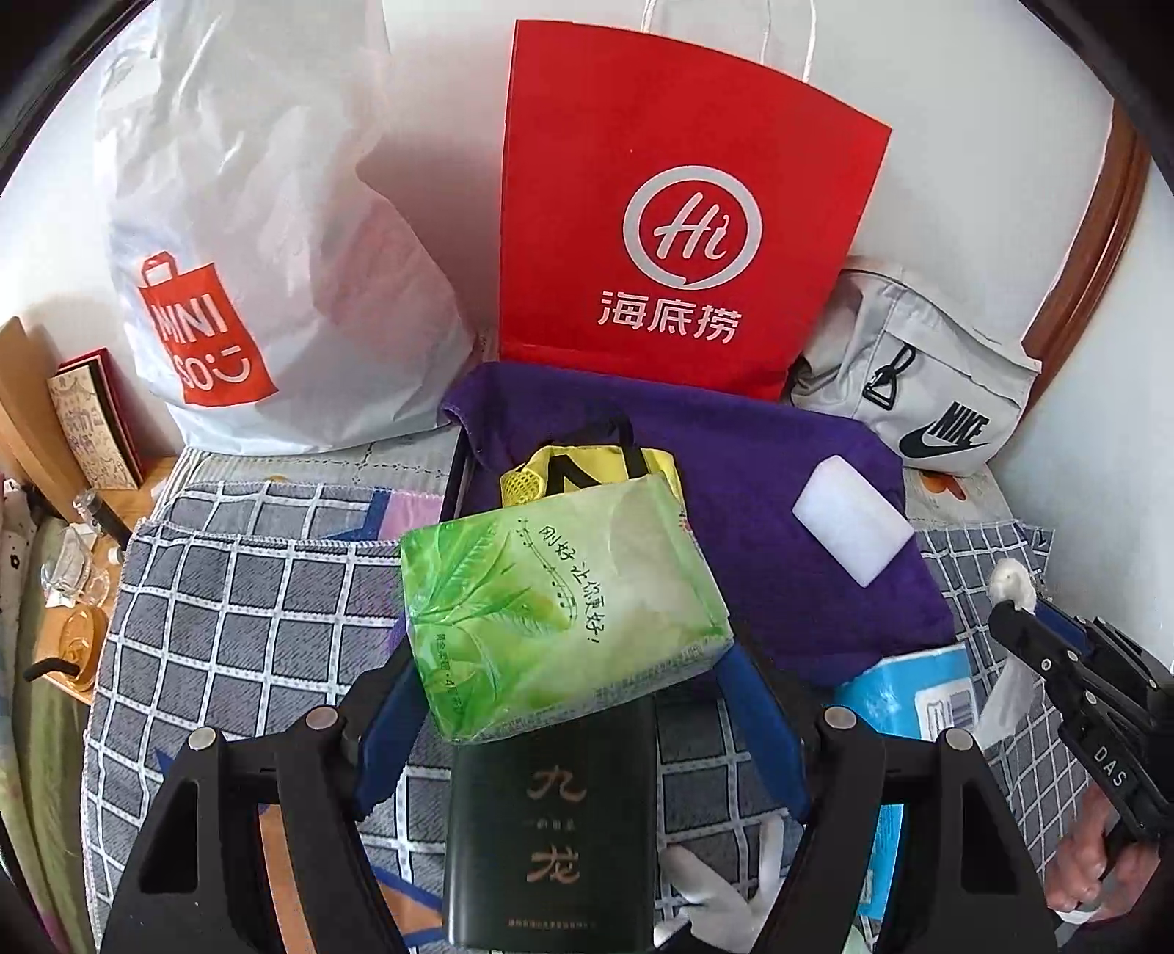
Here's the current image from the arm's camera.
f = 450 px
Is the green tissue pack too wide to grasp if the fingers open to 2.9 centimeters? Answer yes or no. yes
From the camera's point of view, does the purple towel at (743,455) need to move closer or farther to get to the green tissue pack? closer
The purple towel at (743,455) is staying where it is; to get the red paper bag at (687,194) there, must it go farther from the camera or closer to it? farther
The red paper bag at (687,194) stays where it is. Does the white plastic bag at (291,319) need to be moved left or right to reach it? right
